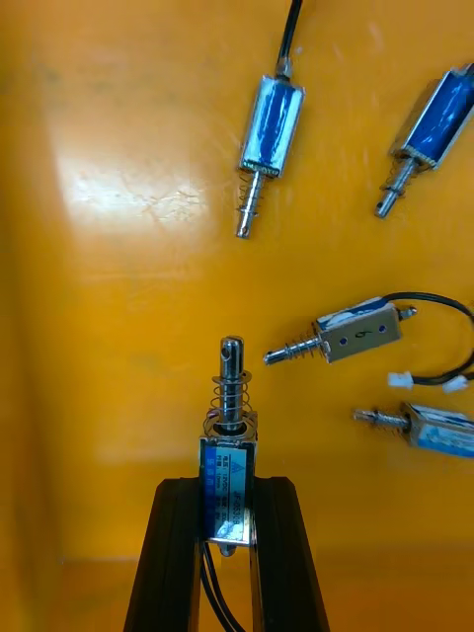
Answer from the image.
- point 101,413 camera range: 0.17 m.
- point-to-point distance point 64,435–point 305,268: 0.13 m.
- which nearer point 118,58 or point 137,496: Point 118,58.
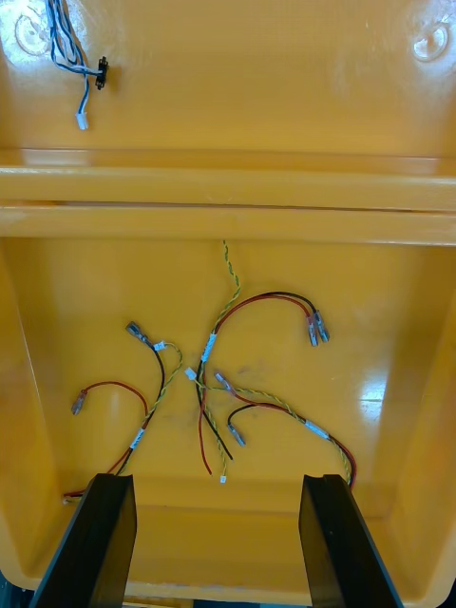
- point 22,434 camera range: 0.28 m.
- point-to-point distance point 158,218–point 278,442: 0.22 m.
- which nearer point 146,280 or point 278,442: Point 146,280.
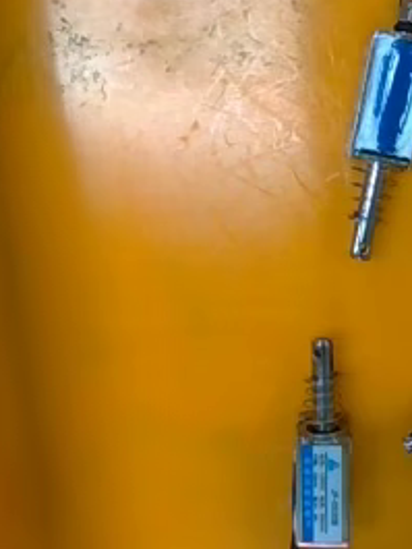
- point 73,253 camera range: 0.22 m.
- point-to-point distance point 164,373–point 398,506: 0.07 m.
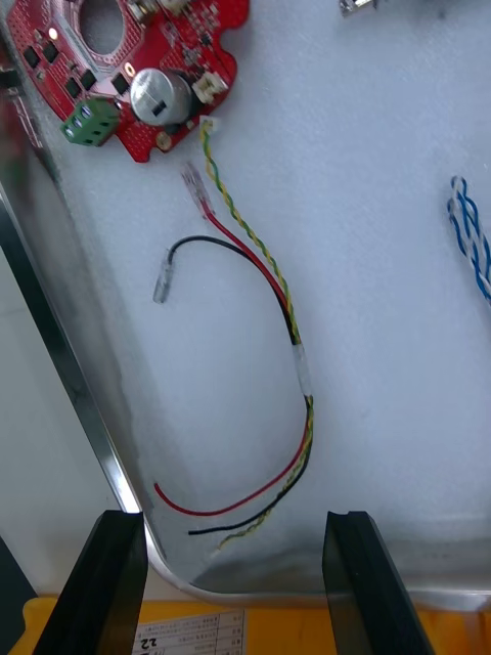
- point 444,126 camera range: 0.13 m.
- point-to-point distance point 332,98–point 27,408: 0.21 m.
